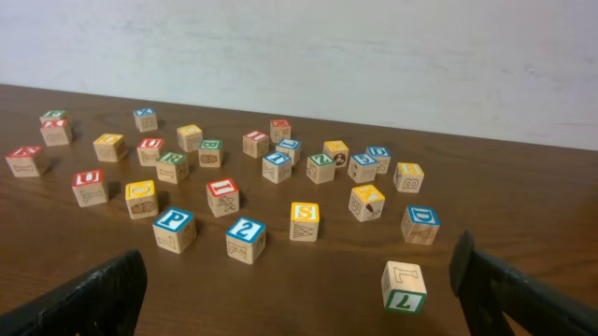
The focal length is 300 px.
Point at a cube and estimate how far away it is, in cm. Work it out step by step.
Pixel: (404, 286)
Endpoints: (404, 263), (404, 312)
Apparent size = 312 - 263 = 49 px
Actual size: about 4.1 cm
Depth = focal length * actual size / apparent size = 300 * 4.1 / 49 = 25.1 cm
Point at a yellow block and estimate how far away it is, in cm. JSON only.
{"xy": [140, 189], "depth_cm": 33.9}
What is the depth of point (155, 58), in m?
0.600
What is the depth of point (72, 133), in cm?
50.5
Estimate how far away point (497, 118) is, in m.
0.573
